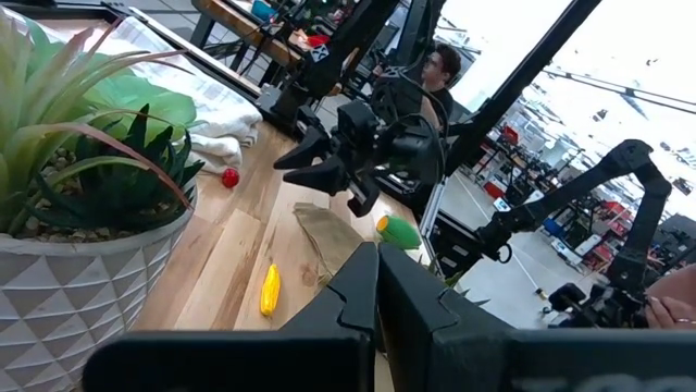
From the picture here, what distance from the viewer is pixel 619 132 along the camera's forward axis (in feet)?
11.774

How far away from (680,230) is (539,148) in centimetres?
154.5

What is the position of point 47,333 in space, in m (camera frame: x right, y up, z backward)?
(-0.131, -0.058, -0.150)

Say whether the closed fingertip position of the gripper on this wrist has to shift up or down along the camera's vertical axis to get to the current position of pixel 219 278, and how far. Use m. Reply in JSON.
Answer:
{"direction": "down", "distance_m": 0.057}

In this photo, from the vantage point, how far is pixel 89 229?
0.148 metres

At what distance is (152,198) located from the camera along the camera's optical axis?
0.153 metres

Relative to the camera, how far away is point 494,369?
0.131 ft

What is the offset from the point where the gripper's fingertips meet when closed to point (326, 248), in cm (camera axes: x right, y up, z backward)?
(-4.2, -4.8, -36.4)

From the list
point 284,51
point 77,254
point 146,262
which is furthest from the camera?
point 284,51

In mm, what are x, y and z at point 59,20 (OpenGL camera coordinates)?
(-460, 282, -550)

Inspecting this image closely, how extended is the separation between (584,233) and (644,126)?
1.277 m

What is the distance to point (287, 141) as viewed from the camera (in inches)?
27.79

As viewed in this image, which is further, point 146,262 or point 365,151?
point 365,151

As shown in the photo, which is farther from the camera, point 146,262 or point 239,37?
point 239,37

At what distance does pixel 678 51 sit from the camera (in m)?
2.977

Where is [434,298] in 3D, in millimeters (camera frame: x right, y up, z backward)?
(16, -20, -69)

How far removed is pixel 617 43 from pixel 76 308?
14.635 ft

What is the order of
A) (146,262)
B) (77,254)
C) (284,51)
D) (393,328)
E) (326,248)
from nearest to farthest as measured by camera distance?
(393,328), (77,254), (146,262), (326,248), (284,51)

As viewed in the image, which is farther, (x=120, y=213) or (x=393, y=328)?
(x=120, y=213)

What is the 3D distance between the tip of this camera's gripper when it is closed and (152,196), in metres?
0.107

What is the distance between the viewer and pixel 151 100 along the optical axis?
0.189 metres

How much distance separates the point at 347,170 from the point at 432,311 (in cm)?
43.1

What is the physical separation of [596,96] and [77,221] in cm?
461.2

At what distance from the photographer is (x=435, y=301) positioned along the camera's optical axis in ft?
0.225

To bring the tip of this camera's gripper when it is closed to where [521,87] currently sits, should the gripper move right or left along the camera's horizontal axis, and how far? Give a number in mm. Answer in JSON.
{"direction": "right", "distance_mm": 339}

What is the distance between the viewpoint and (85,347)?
17.6cm

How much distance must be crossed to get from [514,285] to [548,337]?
12.283 ft
